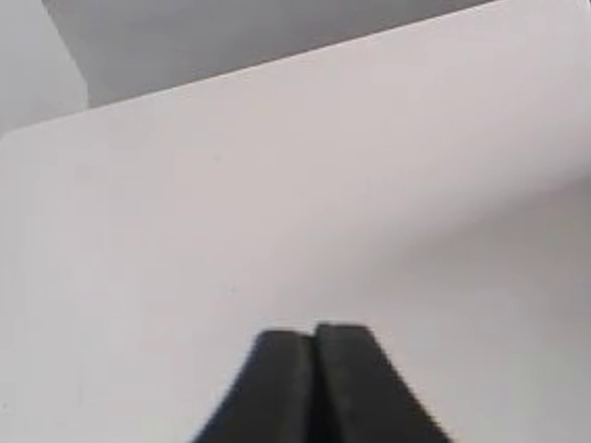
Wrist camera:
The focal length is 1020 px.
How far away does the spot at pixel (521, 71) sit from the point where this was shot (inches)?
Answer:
22.5
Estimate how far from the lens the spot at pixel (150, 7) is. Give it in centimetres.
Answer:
83.5
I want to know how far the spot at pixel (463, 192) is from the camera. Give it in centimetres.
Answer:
49.7
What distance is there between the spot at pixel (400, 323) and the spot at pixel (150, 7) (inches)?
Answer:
19.0
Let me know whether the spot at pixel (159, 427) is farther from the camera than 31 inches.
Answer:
no
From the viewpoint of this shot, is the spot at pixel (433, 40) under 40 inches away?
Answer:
yes
